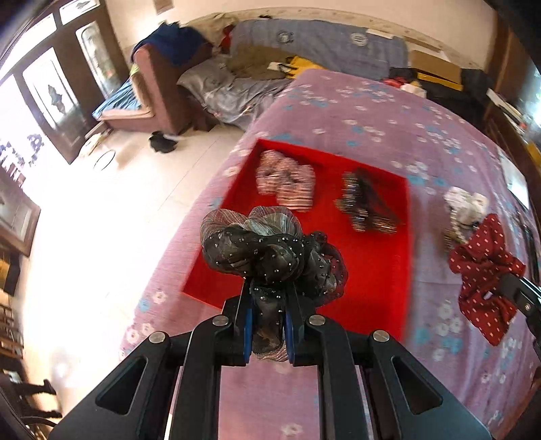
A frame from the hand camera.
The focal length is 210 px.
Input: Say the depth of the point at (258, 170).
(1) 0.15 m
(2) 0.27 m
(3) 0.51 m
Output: 2
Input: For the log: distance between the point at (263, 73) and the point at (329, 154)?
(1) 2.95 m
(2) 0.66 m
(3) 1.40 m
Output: 3
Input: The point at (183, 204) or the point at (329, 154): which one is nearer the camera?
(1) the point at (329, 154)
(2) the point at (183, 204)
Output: 1
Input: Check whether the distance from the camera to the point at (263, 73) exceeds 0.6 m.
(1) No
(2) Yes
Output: 2
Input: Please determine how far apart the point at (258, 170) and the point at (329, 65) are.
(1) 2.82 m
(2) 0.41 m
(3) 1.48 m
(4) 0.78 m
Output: 3
